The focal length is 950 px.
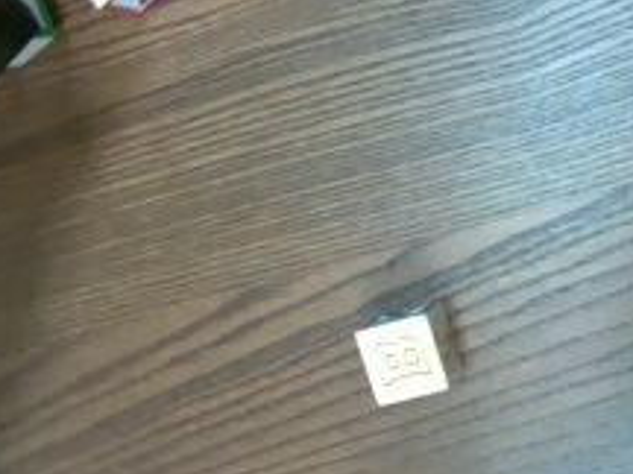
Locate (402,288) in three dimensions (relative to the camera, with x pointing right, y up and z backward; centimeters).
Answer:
(3.6, -2.1, -38.5)

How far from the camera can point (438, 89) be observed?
0.370 meters

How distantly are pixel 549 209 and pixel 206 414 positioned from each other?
176 millimetres

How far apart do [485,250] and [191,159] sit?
0.129 metres

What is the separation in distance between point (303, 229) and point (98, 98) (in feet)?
0.347

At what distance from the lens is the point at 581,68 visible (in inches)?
13.73

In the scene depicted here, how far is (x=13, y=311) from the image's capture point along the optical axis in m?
0.453

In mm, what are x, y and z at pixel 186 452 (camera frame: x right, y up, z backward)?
(-57, -97, -432)

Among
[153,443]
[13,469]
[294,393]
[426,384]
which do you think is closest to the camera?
[426,384]

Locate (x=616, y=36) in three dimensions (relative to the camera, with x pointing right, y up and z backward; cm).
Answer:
(11.0, 7.3, -34.2)

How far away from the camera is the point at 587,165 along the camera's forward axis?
1.154 feet

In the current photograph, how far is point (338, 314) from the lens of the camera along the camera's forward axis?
0.396m

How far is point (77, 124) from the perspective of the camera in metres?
0.428

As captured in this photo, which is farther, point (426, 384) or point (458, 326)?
point (458, 326)

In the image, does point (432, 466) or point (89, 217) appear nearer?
point (432, 466)

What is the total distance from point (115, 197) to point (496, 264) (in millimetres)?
168

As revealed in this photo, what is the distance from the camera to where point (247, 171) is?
1.321 feet

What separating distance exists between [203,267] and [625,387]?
0.600 ft

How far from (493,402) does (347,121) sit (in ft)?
0.417

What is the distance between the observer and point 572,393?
14.35 inches

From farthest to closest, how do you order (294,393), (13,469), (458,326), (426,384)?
(13,469), (294,393), (458,326), (426,384)

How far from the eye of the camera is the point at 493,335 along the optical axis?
37.4 cm

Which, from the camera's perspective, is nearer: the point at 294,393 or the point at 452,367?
the point at 452,367
